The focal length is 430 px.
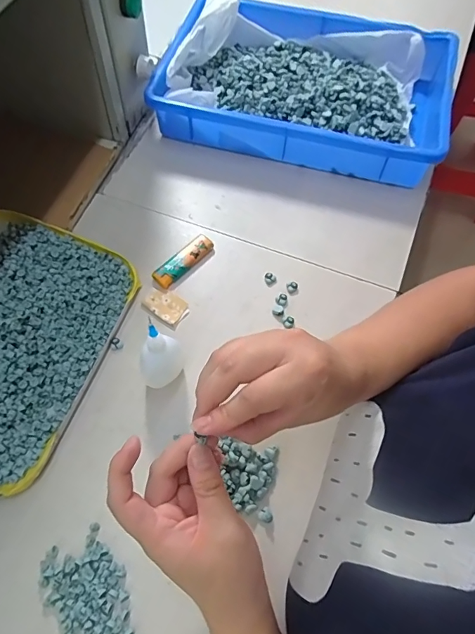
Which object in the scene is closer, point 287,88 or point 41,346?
point 41,346

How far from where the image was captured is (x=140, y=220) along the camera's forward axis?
0.531 m

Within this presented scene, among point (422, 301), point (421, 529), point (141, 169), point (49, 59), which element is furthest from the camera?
point (141, 169)

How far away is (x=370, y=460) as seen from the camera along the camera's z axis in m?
0.295

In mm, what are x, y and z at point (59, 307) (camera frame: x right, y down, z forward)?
(-184, -9, 433)

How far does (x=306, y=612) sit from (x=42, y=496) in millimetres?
239

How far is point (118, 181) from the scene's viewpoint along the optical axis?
0.559 meters

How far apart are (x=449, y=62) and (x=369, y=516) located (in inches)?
23.91

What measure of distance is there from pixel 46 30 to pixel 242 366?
448 millimetres

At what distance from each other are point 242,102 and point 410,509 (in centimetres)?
53.5

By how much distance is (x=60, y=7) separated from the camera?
0.445 meters

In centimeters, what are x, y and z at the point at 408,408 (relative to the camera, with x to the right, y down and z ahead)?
(11.8, 6.4, 29.8)

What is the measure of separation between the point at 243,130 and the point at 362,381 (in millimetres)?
374

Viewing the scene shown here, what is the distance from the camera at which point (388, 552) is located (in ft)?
0.824

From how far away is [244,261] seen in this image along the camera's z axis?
1.638 feet

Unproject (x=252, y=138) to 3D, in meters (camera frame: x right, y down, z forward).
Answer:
(0.018, -0.221, 0.551)

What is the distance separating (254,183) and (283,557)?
1.402ft

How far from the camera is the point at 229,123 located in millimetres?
537

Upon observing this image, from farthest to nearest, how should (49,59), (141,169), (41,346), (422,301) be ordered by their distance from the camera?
(141,169) > (49,59) > (41,346) > (422,301)

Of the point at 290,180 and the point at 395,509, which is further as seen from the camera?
the point at 290,180

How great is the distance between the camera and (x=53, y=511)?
35.8 cm

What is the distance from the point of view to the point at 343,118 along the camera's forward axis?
57.8 cm
